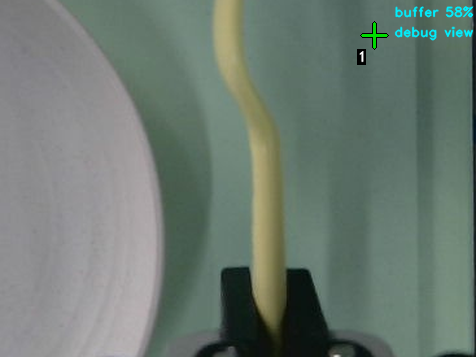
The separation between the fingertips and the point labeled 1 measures 9.6 centimeters.
